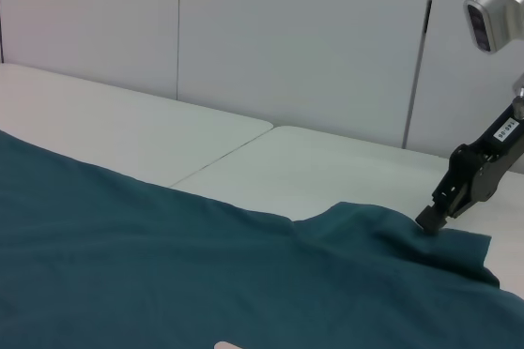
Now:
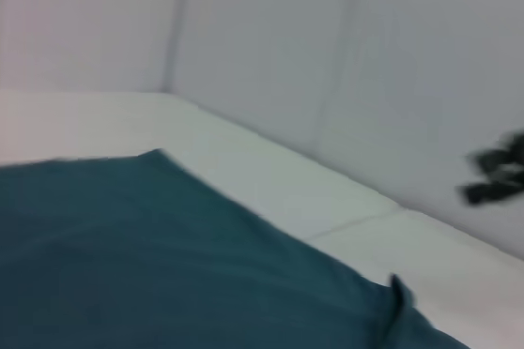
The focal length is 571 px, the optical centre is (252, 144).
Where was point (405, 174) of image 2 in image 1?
[272, 92]
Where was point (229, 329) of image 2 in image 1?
[89, 308]
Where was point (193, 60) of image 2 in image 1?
[22, 21]
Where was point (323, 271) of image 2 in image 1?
[196, 213]
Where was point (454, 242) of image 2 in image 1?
[330, 147]
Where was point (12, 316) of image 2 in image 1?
out of view
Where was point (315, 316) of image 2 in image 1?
[189, 264]
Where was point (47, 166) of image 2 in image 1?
out of view
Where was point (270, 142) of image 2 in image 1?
[129, 91]
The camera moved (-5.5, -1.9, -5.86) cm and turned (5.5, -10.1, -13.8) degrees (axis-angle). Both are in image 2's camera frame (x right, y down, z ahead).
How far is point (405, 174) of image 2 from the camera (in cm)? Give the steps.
Match in image 1: (272, 92)
Lens distortion: small
Corrected for the turn = (272, 92) rotated by (-5.5, 10.1, 13.8) degrees = (379, 165)
Parallax in x = 379 − 405 = -26 px
Pixels from centre = 379 − 252 = 127 px
Depth = (focal length × move right − pixels from centre × move ahead) / parallax = (571 × (-5.5) − 127 × (-5.86)) / (-26) = (-3140.5 − (-744.22)) / (-26) = -2396.28 / (-26) = 92.2 cm
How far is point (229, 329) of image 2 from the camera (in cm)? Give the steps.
Match in image 1: (89, 308)
Lens distortion: small
Corrected for the turn = (89, 308) rotated by (-5.5, 10.1, 13.8) degrees = (150, 329)
Parallax in x = 150 − 229 = -79 px
Pixels from centre = 150 − 252 = -102 px
Depth = (focal length × move right − pixels from centre × move ahead) / parallax = (571 × (-5.5) − (-102) × (-5.86)) / (-79) = (-3140.5 − 597.72) / (-79) = -3738.22 / (-79) = 47.3 cm
